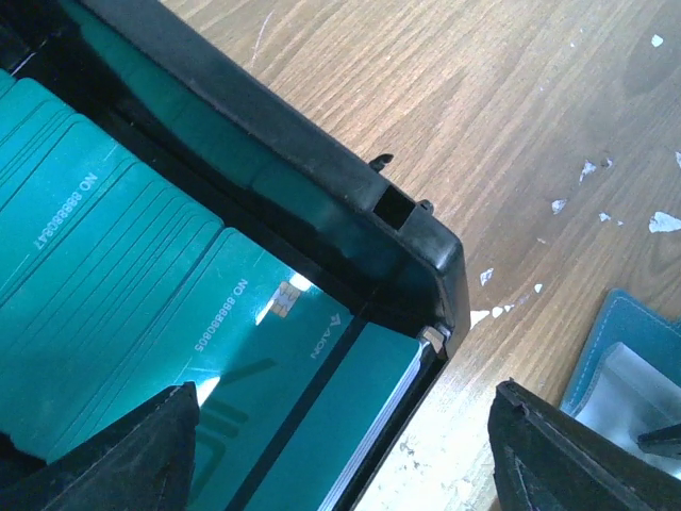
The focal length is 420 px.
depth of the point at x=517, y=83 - 7.3in
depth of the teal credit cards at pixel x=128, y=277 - 5.0in
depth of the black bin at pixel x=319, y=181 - 3.2in
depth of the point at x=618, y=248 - 7.7in
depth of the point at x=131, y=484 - 2.8in
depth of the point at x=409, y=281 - 4.0in
